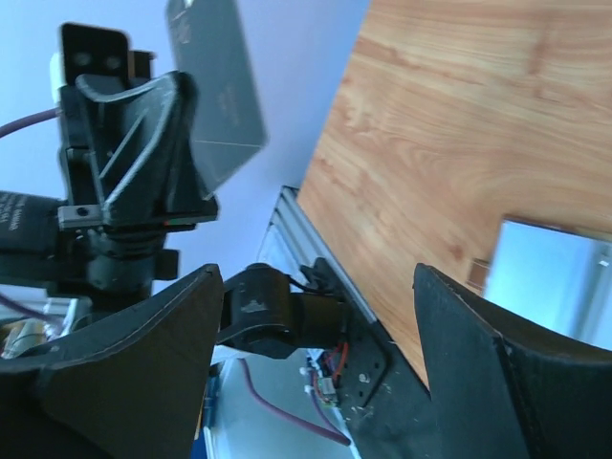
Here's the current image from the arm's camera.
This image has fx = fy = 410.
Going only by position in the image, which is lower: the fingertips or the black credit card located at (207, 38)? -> the fingertips
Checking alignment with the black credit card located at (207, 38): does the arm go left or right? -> left
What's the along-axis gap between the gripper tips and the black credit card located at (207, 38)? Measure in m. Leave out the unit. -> 0.063
